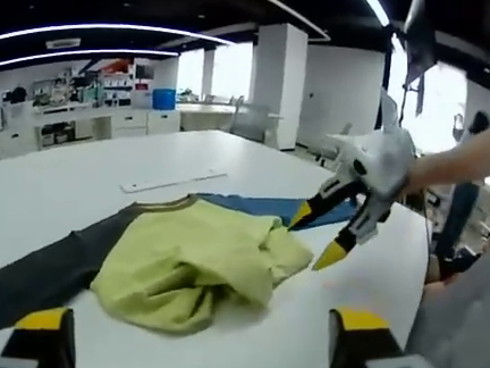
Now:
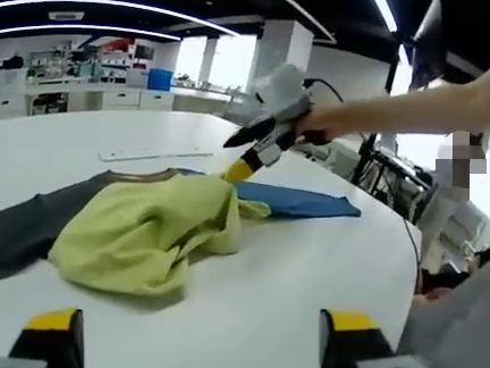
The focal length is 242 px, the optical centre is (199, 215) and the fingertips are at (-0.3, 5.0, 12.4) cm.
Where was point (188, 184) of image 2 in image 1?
[210, 208]
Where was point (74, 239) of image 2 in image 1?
[113, 271]
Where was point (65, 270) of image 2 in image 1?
[107, 303]
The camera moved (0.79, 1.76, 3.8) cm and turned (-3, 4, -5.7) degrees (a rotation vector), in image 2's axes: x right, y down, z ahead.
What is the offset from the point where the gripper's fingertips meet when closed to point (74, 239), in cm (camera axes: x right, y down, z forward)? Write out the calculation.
Same point in image 1: (113, 271)
Lens distortion: too large to triangulate
Depth by eye ≈ 24.8 cm
Right of the camera ≈ -14.3 cm
Down from the camera ≈ 2.7 cm
Offset = (right, down, depth) − fingertips = (-14.3, 2.7, 24.8) − (-0.3, 5.0, 12.4) = (-14.0, -2.3, 12.4) cm
Between the fingers? no
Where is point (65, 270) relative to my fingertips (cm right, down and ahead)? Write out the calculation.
Same point in image 1: (107, 303)
Lens distortion: too large to triangulate
Depth by eye ≈ 20.8 cm
Right of the camera ≈ -13.3 cm
Down from the camera ≈ 5.5 cm
Offset = (right, down, depth) − fingertips = (-13.3, 5.5, 20.8) − (-0.3, 5.0, 12.4) = (-13.0, 0.5, 8.4) cm
Between the fingers? no
